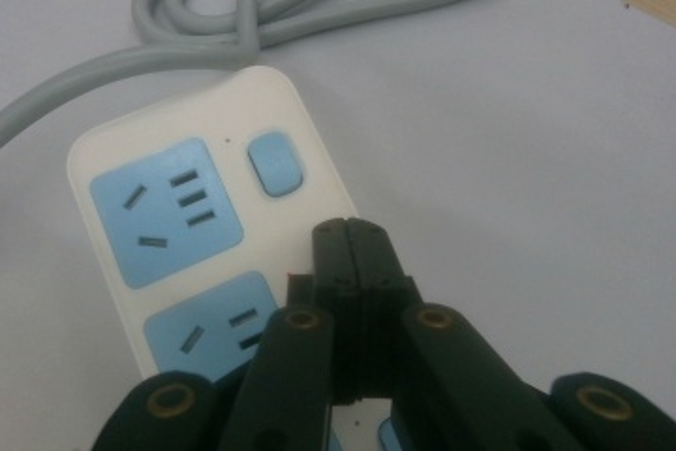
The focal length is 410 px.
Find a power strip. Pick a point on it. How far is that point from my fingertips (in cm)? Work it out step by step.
Where the fingertips would meet: at (341, 249), depth ≈ 11.2 cm
Power strip: at (209, 186), depth ≈ 11.5 cm
Forward = object depth - fingertip depth = 11.5 - 11.2 = 0.3 cm
Right of the fingertips ≈ -3.7 cm
Down from the fingertips ≈ -1.7 cm
Total distance = √(forward² + right² + down²) = √(0.3² + (-3.7)² + (-1.7)²) = 4.1 cm
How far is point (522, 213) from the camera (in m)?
0.15
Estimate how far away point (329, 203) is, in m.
0.12
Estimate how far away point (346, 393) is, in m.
0.08
